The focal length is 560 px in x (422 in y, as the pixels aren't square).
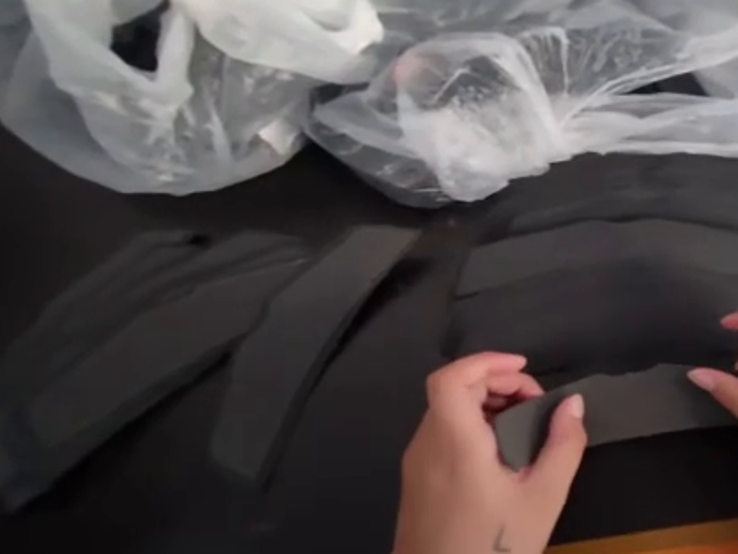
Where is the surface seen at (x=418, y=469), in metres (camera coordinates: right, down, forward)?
(0.023, 0.108, 0.246)

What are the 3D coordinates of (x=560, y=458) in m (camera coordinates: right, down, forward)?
(0.083, 0.106, 0.238)

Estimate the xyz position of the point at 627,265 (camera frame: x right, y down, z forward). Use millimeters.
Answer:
(150, -8, 305)

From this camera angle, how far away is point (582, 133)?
0.330 meters

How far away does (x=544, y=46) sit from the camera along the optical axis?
0.924ft

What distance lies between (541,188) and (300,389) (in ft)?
0.713

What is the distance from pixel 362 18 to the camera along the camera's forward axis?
0.938 ft

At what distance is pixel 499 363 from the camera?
0.829 ft

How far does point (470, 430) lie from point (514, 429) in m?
0.031

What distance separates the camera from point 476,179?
1.040 ft

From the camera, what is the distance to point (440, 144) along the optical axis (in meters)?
0.303

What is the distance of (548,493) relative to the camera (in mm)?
229

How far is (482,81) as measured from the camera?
282 mm

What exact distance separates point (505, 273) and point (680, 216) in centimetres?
11.9

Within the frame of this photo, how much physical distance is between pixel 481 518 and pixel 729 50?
33.5 cm

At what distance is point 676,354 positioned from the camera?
28.6 centimetres

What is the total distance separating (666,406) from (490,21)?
12.97 inches
